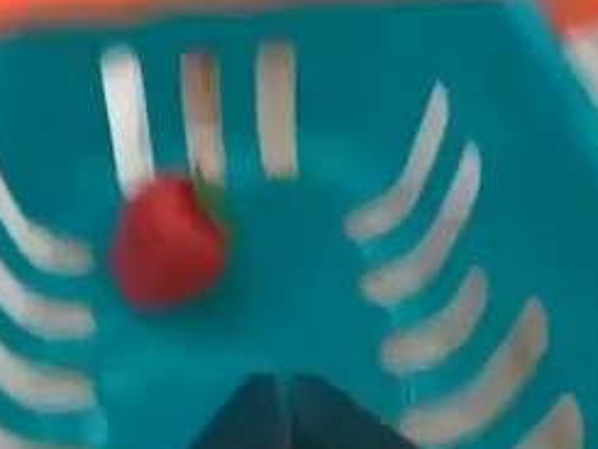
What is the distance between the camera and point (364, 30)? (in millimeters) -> 268 mm.
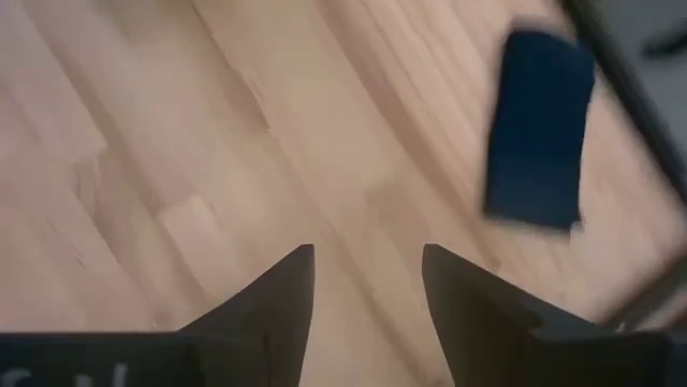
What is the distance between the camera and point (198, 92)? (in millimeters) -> 346 mm.
